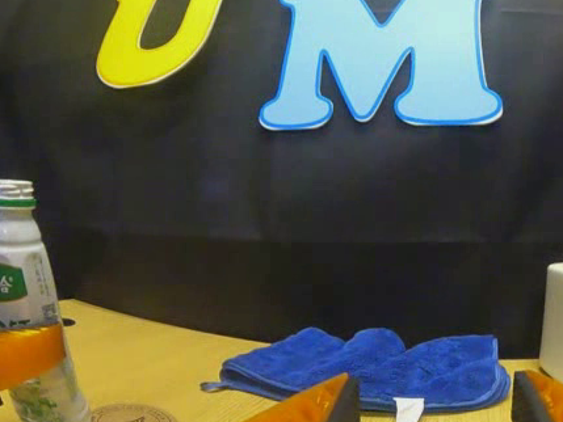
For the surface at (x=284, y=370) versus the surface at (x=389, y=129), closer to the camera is the surface at (x=284, y=370).
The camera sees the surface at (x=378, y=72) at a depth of 555 millimeters.
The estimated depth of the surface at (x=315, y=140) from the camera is 585 millimeters.
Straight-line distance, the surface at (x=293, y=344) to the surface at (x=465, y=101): 432 millimeters.
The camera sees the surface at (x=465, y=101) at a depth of 514 millimeters.
